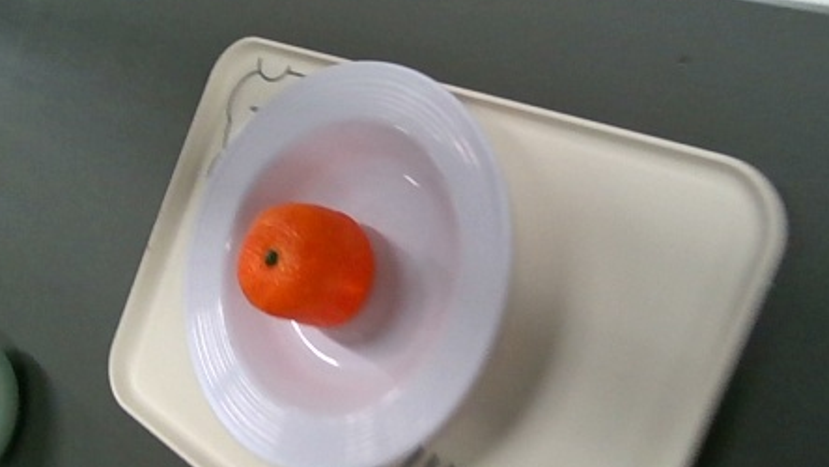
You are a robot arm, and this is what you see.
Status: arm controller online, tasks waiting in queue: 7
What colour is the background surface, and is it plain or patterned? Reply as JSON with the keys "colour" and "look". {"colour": "dark grey", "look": "plain"}
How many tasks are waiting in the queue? There are 7 tasks waiting in the queue.
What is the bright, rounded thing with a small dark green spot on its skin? An orange or mandarin
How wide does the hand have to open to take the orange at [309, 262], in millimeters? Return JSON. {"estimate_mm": 71}
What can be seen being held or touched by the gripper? Nothing that can be seen
